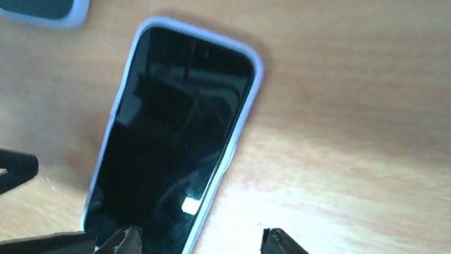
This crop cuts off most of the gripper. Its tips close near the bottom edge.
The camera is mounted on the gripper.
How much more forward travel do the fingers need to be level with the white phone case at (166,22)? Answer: 11.7cm
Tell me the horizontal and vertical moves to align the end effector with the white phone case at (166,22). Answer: left: 1.9cm / up: 4.8cm
